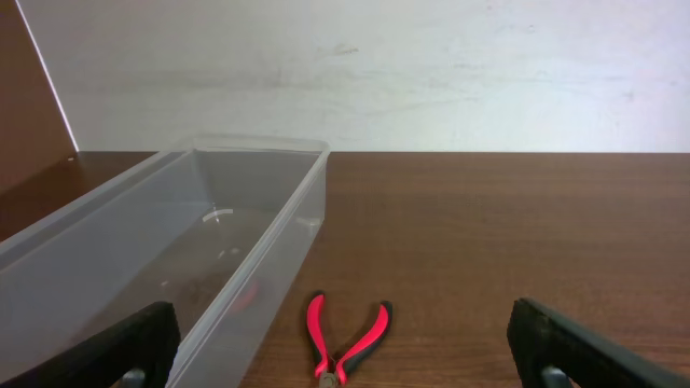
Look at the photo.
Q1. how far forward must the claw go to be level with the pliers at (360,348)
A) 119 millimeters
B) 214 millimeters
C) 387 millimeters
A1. A

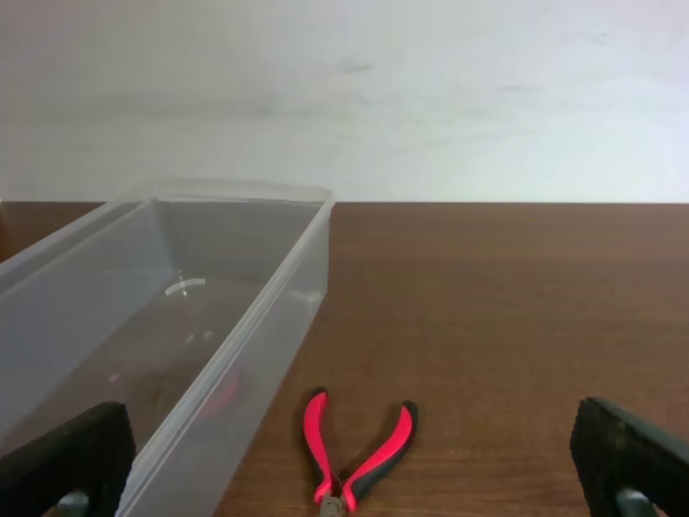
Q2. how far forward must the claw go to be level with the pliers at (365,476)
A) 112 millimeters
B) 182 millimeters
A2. A

